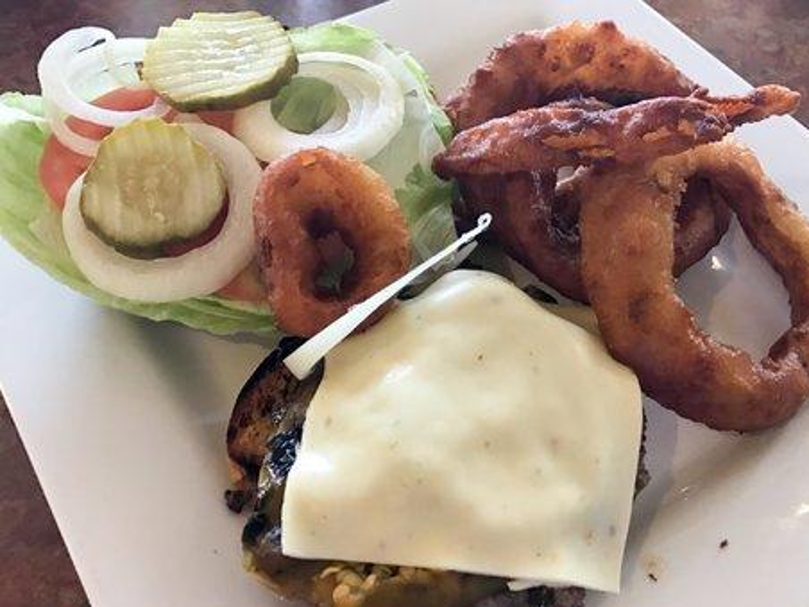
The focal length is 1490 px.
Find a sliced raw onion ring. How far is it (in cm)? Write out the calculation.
Position in the image: (178, 267)
Endpoints: (92, 282), (260, 174)
Apparent span = √((260 − 92)² + (282 − 174)²) = 200 px
Actual span ≈ 5.8 cm
Depth = focal length × actual span ÷ apparent span = 1490 × 5.8 ÷ 200 = 43.2 cm
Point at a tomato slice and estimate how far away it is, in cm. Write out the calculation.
Position in the image: (77, 163)
Endpoints: (67, 122), (267, 296)
Apparent span = √((267 − 67)² + (296 − 122)²) = 265 px
Actual span ≈ 8.0 cm
Depth = focal length × actual span ÷ apparent span = 1490 × 8.0 ÷ 265 = 45.0 cm
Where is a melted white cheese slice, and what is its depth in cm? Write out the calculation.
Position in the image: (471, 443)
Endpoints: (299, 450), (639, 439)
Apparent span = √((639 − 299)² + (450 − 439)²) = 340 px
Actual span ≈ 8.8 cm
Depth = focal length × actual span ÷ apparent span = 1490 × 8.8 ÷ 340 = 38.6 cm
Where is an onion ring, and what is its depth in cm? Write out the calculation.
Position in the image: (605, 131)
Endpoints: (437, 156), (799, 99)
Apparent span = √((799 − 437)² + (156 − 99)²) = 366 px
Actual span ≈ 10.6 cm
Depth = focal length × actual span ÷ apparent span = 1490 × 10.6 ÷ 366 = 43.2 cm
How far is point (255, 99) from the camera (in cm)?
44.8
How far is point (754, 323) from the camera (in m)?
0.469
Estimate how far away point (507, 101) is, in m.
0.477
